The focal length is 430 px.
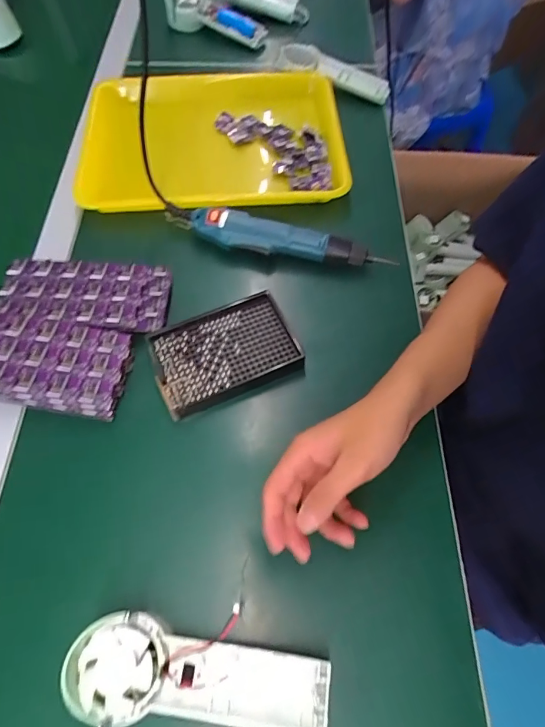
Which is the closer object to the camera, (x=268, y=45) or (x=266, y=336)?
(x=266, y=336)

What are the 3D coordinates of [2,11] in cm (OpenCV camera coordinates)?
(-45.2, -58.9, 71.7)

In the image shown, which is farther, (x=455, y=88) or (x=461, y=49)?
(x=455, y=88)

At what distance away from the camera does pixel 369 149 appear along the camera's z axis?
81.1 centimetres

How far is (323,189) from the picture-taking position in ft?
1.738

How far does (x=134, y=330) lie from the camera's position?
43.0 centimetres

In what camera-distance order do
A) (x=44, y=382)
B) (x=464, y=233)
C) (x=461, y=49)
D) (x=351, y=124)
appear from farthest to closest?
(x=464, y=233), (x=461, y=49), (x=351, y=124), (x=44, y=382)

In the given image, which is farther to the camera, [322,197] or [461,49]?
[461,49]

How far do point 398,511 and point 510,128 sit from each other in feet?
4.660

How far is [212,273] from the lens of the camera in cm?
68.8

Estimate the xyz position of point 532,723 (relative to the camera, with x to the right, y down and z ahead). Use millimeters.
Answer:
(535, 739, 880)

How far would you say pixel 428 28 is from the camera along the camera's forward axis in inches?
32.16

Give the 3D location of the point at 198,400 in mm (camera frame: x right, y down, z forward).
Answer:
(-70, 35, 406)

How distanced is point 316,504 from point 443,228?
3.243 ft

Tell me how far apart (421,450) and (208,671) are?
9.87 inches

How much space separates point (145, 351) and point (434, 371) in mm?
274

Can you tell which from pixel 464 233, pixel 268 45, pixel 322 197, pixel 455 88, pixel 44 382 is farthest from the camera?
pixel 464 233

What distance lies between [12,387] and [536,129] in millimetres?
1710

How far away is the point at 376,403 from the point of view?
338 millimetres

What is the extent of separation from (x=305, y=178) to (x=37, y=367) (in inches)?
14.90

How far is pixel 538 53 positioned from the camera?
1.204 meters

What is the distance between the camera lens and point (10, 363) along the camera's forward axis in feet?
1.294

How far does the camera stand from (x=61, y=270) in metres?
0.449
